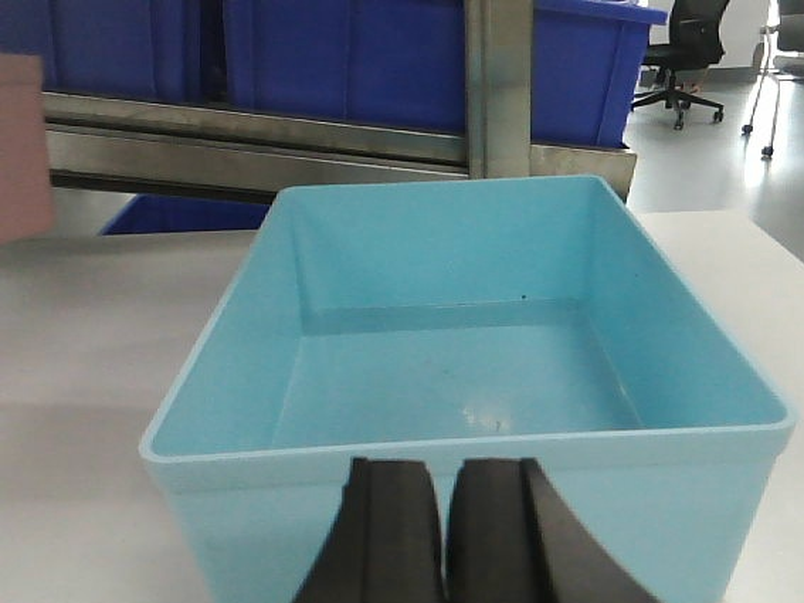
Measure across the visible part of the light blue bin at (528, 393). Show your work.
Real span: about 24.6 cm
Edge pixels: (155, 416), (763, 380)
Apparent span = sqrt((763 - 155)^2 + (416 - 380)^2) = 609 px
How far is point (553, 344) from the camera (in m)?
0.511
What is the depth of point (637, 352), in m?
0.433
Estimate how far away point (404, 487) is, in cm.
9.9
